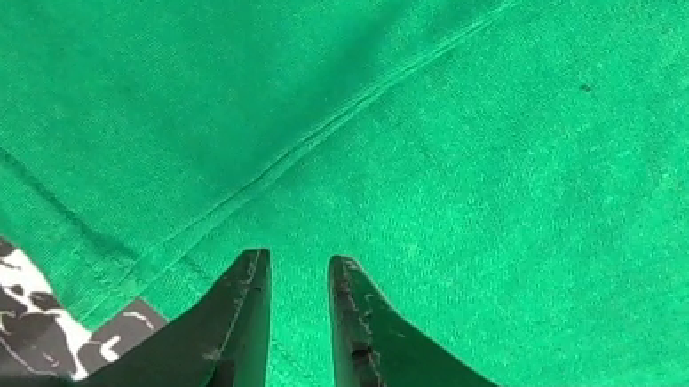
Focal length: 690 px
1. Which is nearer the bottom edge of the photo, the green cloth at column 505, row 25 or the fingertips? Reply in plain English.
The fingertips are nearer the bottom of the photo than the green cloth at column 505, row 25.
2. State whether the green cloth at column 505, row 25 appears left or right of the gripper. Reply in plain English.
Right for the green cloth at column 505, row 25.
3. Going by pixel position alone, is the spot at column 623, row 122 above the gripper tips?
Yes.
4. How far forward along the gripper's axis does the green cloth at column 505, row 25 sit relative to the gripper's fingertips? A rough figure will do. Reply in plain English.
I'd say 38 mm.
